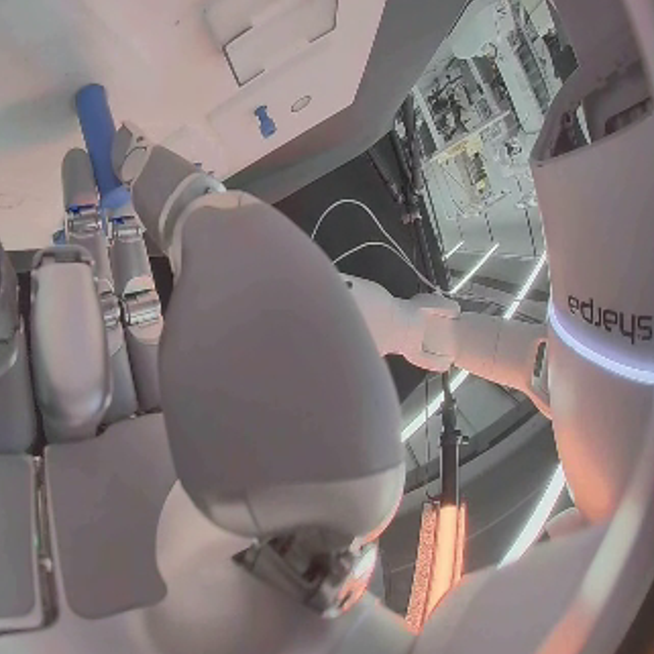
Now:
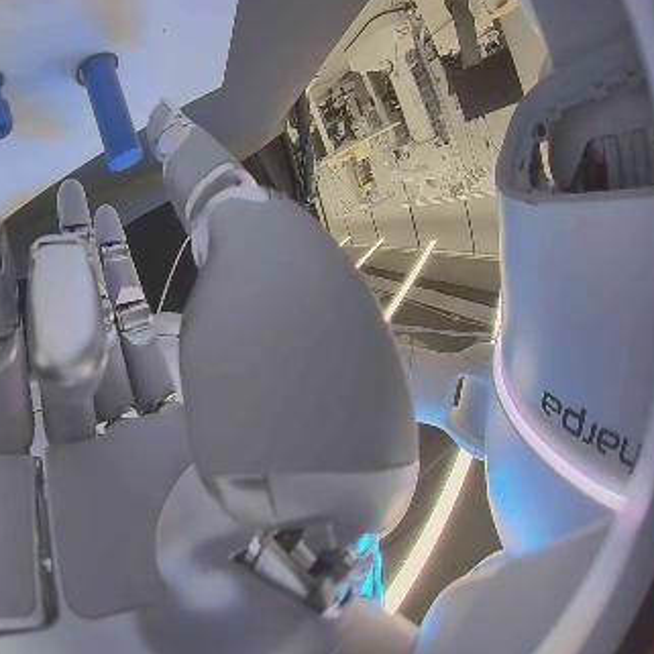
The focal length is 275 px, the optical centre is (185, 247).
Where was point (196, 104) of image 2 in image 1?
[336, 116]
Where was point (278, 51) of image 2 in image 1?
[387, 78]
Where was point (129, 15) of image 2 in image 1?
[318, 77]
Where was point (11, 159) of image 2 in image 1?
[238, 149]
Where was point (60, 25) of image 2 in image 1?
[293, 84]
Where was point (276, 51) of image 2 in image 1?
[386, 78]
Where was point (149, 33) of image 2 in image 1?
[324, 83]
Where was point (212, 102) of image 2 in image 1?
[345, 114]
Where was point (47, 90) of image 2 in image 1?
[276, 113]
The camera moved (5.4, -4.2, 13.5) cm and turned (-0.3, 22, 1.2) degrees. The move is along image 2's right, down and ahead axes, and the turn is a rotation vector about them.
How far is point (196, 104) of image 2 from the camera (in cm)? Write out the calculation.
Same point in image 1: (336, 116)
Lens distortion: too large to triangulate
Depth: about 23.4 cm
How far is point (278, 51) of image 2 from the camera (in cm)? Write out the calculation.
Same point in image 1: (387, 78)
Lens distortion: too large to triangulate
Depth: about 21.1 cm
